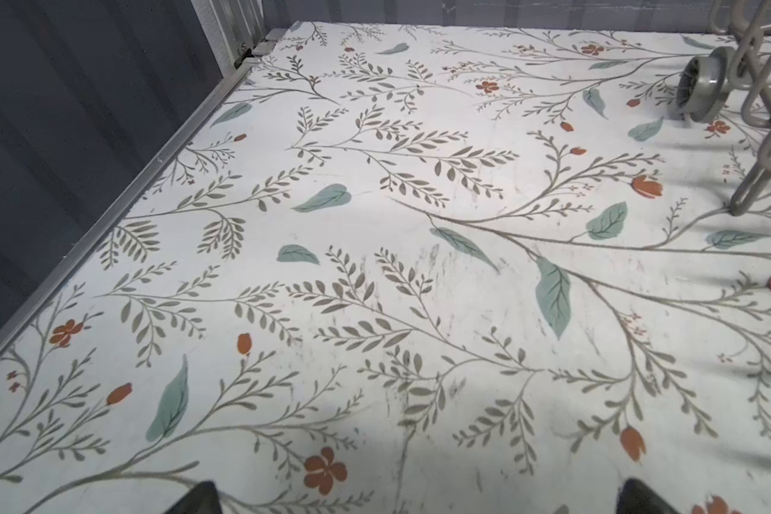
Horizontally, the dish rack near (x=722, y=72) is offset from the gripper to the right.
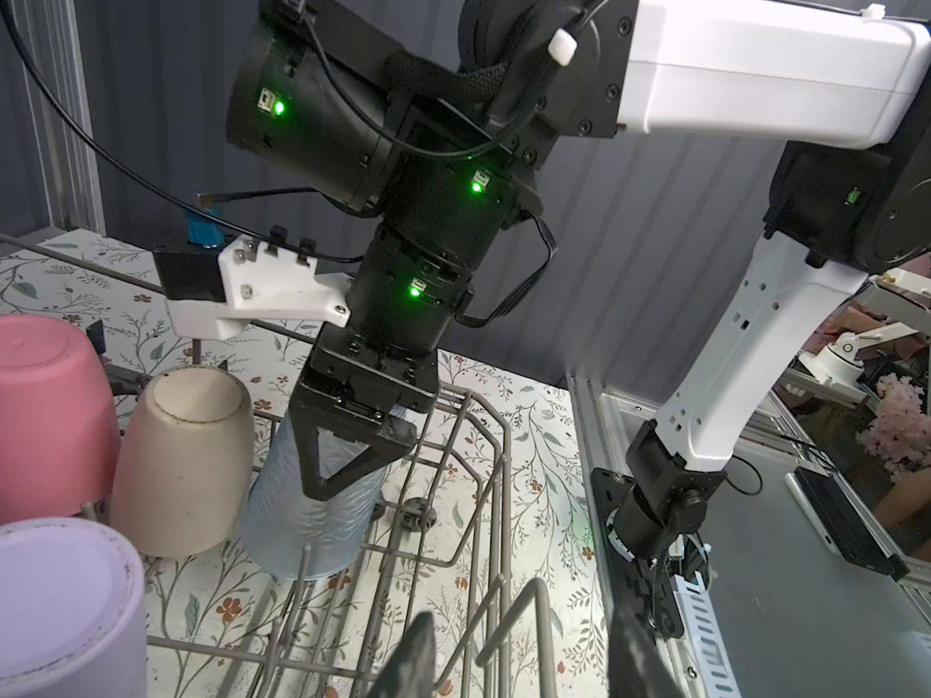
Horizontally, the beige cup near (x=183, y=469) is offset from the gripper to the left.
